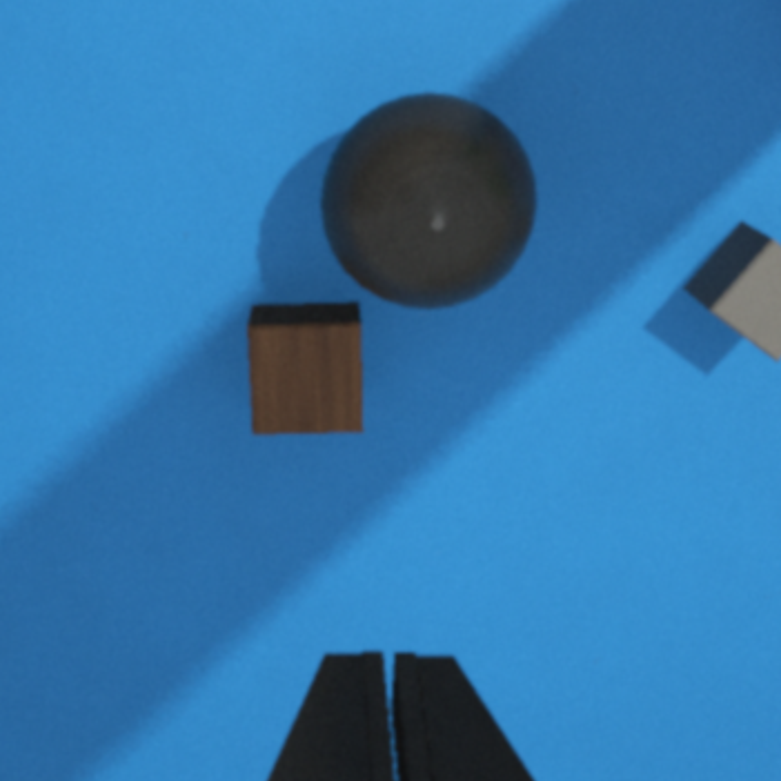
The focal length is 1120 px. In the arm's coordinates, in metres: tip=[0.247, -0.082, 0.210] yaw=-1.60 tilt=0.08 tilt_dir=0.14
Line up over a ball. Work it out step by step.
Ball: pixel (428, 201)
Spot straight below the gripper: (351, 270)
Gap right in the picture ≈ 0.017 m
Gap up in the picture ≈ 0.022 m
Picture right, in the arm's axes = (cos(yaw), sin(yaw)) = (cos(-1.60), sin(-1.60)) = (-0.029, -1.000)
Picture up, in the arm's axes = (-sin(yaw), cos(yaw)) = (1.000, -0.029)
Move = gap right × picture right + gap up × picture up = 0.017 × (-0.029, -1.000) + 0.022 × (1.000, -0.029) = (0.022, -0.018) m
Target = tip + move = (0.247, -0.082) + (0.022, -0.018) = (0.269, -0.100) m
Length of the move = √(0.022² + (-0.018)²) = 0.028 m
Lined up before moving (within 0.02 m)? 0.028 ≥ 0.02, so no
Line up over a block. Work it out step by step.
Block: pixel (305, 368)
Spot straight below the gripper: (351, 270)
Gap right in the picture ≈ -0.011 m
Gap up in the picture ≈ -0.033 m
Picture right, in the arm's axes = (cos(yaw), sin(yaw)) = (cos(-1.60), sin(-1.60)) = (-0.029, -1.000)
Picture up, in the arm's axes = (-sin(yaw), cos(yaw)) = (1.000, -0.029)
Move = gap right × picture right + gap up × picture up = -0.011 × (-0.029, -1.000) + (-0.033) × (1.000, -0.029) = (-0.033, 0.012) m
Target = tip + move = (0.247, -0.082) + (-0.033, 0.012) = (0.214, -0.070) m
Length of the move = √((-0.033)² + 0.012²) = 0.035 m
Lined up before moving (within 0.02 m)? 0.035 ≥ 0.02, so no
